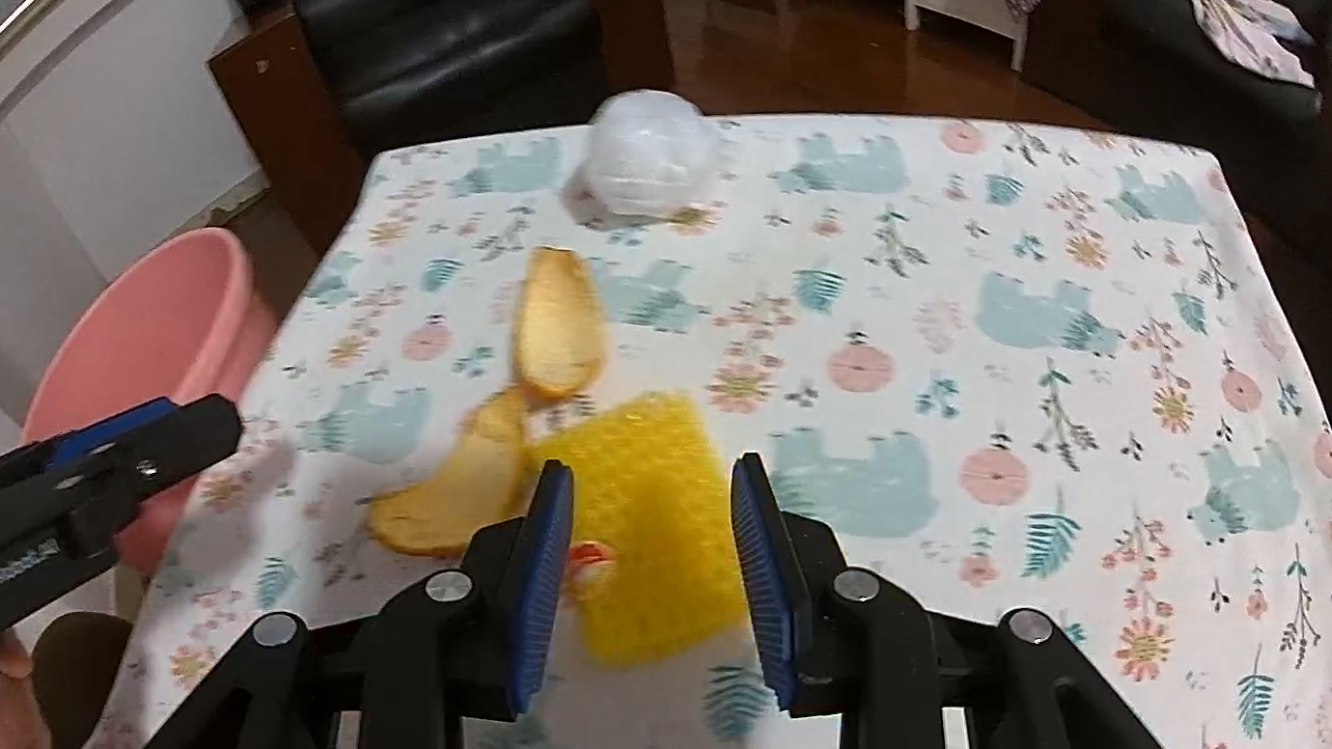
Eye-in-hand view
Question: What's the plastic ball at (650,162)'s width? [cm]
Answer: 5.6

Question: Depth comparison between the plastic ball at (650,162) and the floral bear-print cloth at (1010,353): which is farther?
Answer: plastic ball

